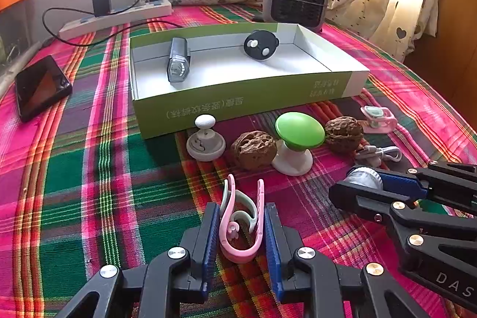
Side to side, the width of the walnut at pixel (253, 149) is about 2.8 centimetres.
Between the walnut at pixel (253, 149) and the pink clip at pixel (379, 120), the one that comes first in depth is the walnut.
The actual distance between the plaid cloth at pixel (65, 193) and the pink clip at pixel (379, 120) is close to 26.9 centimetres.
